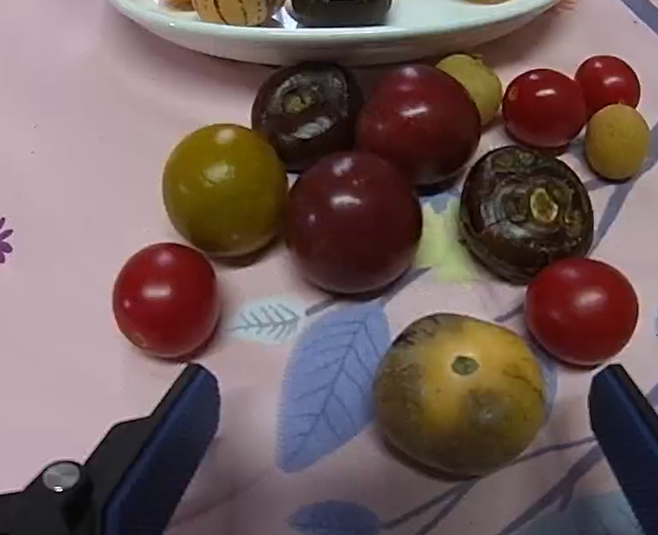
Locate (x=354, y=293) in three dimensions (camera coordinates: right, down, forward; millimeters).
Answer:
(7, 7, 151)

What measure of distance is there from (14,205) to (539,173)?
7.59 inches

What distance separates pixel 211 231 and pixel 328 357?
4.8 centimetres

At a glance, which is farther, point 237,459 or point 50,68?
point 50,68

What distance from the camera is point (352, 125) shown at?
0.176 metres

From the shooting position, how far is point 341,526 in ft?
0.399

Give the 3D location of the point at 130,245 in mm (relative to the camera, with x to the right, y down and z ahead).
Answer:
(-68, -6, 171)

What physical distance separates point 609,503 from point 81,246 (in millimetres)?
182

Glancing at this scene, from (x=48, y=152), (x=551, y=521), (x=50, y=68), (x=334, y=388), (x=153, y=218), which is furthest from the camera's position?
(x=50, y=68)

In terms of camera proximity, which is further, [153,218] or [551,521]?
[153,218]

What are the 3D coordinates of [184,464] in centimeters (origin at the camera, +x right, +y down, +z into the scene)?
(-3.0, 4.0, 10.2)

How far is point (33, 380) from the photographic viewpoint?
14.5cm

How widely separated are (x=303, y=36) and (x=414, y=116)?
50 millimetres

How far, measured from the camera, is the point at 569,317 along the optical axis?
0.414 feet

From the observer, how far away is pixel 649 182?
0.175 metres

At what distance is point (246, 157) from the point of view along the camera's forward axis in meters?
0.148

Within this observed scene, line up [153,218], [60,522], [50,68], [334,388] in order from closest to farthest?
[60,522], [334,388], [153,218], [50,68]

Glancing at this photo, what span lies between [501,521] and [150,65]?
22.5 centimetres

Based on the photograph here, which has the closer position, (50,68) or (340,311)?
(340,311)

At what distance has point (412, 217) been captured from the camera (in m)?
0.144

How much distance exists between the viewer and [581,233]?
0.146 metres

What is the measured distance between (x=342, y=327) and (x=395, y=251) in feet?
0.091

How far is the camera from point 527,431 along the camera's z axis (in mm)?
109
